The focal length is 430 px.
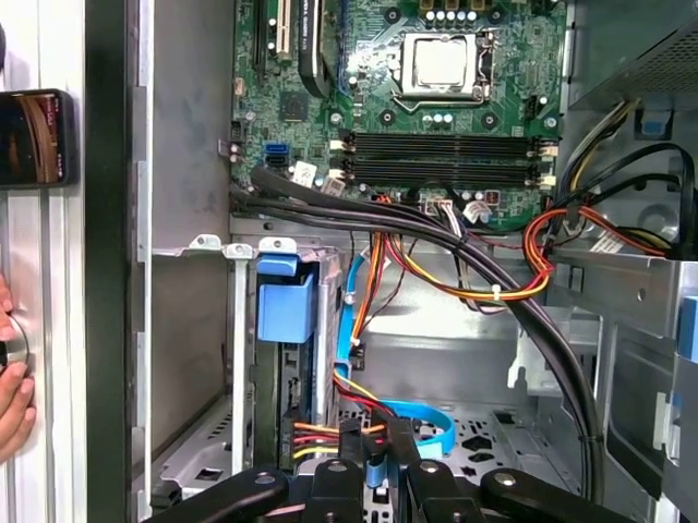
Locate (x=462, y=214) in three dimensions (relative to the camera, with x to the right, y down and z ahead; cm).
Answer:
(8.1, -3.8, 30.7)

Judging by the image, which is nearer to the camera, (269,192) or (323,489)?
(323,489)

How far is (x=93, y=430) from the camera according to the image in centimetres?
19.1

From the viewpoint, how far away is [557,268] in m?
0.303

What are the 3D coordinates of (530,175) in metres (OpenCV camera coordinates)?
(0.129, -0.065, 0.306)

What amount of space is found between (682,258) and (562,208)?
88 mm

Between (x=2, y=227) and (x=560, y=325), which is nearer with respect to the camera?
(x=560, y=325)

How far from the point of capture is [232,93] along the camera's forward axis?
0.333 meters

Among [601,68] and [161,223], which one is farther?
[601,68]

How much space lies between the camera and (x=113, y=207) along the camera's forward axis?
0.183 meters

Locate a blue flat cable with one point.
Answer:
(445,421)

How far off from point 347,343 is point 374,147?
146 mm

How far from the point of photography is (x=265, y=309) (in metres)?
0.196

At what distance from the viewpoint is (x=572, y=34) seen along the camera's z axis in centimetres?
31.2

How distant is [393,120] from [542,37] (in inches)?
4.80

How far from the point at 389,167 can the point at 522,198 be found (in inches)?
3.99

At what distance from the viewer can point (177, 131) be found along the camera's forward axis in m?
0.259

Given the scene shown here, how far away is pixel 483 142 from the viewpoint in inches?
12.38
